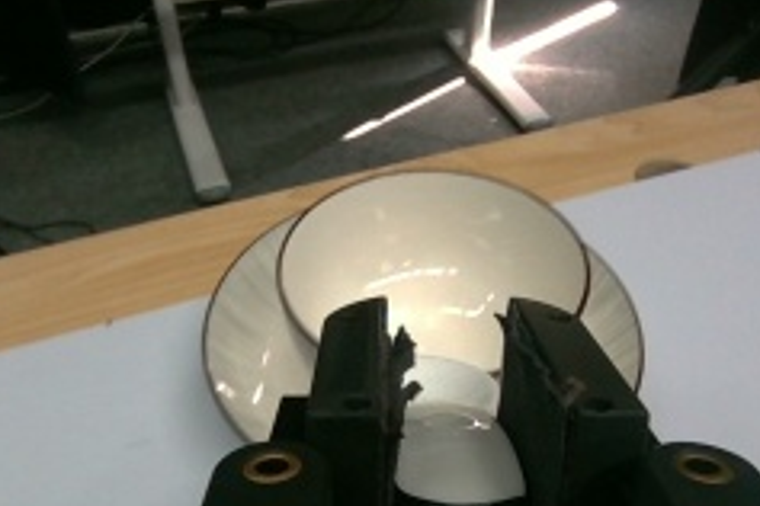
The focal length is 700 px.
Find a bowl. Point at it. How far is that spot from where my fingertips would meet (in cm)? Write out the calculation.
Where the fingertips would meet: pixel (444, 376), depth ≈ 11.2 cm
Bowl: pixel (440, 241), depth ≈ 29.8 cm
Forward = object depth - fingertip depth = 29.8 - 11.2 = 18.6 cm
Right of the fingertips ≈ 1.6 cm
Down from the fingertips ≈ -4.7 cm
Distance = √(forward² + right² + down²) = √(18.6² + 1.6² + (-4.7)²) = 19.3 cm
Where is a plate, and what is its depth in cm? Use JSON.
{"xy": [254, 344], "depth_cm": 29.8}
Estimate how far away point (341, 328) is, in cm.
9.8
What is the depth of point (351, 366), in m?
0.088
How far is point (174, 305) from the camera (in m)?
0.340
